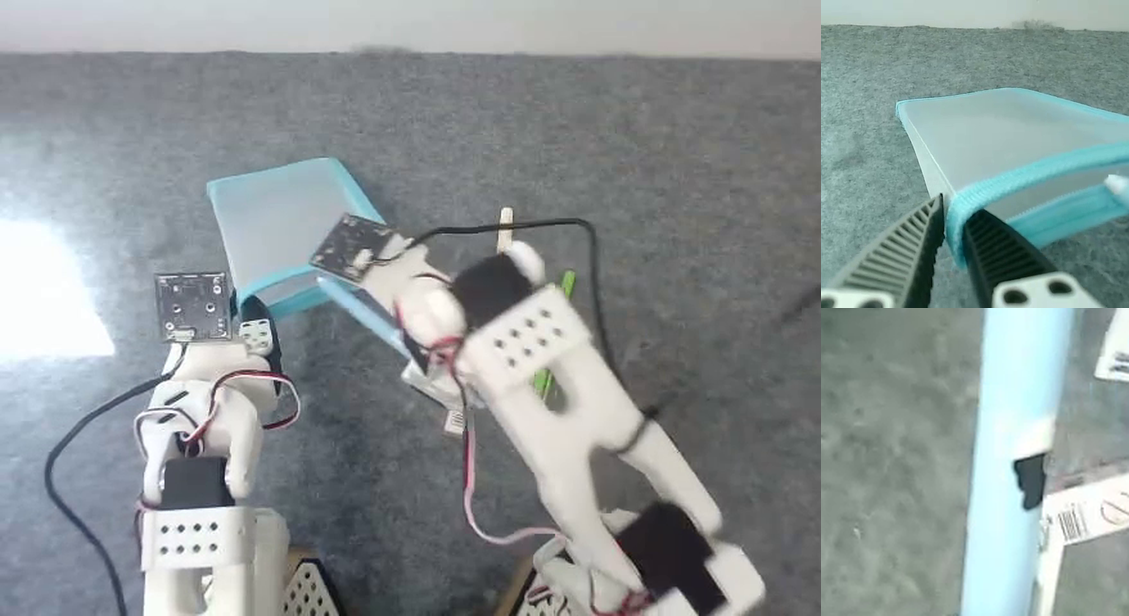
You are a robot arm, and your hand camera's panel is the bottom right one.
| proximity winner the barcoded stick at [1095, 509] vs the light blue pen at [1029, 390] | the light blue pen |
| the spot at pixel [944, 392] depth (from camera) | 214 mm |
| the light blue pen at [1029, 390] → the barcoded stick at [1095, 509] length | 106 mm |
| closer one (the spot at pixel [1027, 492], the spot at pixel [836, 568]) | the spot at pixel [1027, 492] |
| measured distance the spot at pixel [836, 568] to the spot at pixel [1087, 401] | 95 mm |
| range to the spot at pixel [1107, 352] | 208 mm |
